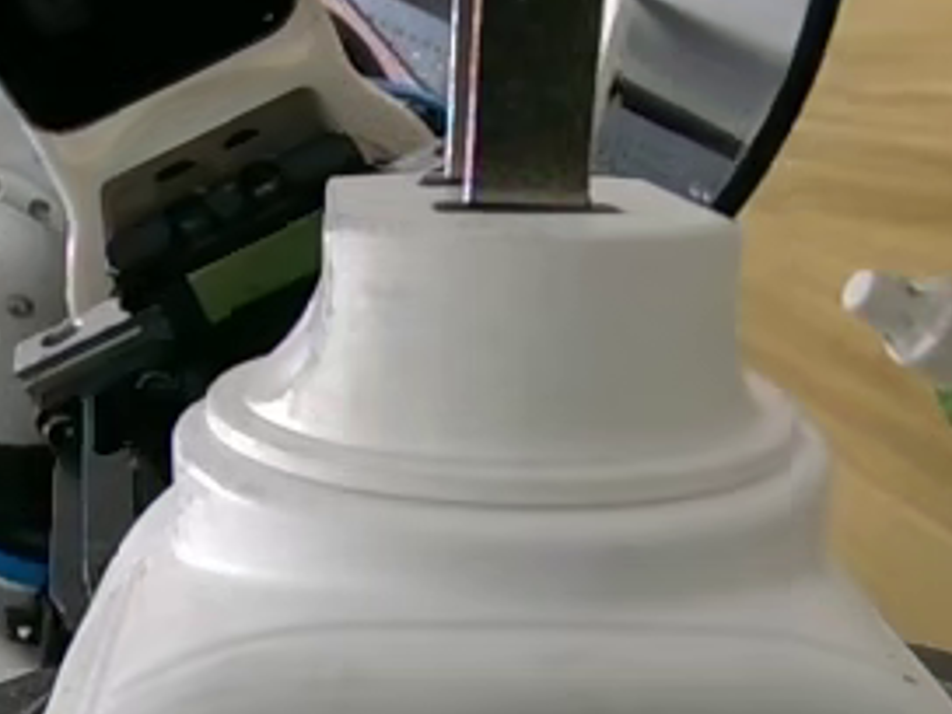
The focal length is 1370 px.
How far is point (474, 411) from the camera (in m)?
0.068
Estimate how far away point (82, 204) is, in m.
0.182
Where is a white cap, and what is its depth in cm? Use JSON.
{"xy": [939, 327], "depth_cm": 36.7}
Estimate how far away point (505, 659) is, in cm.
6.4
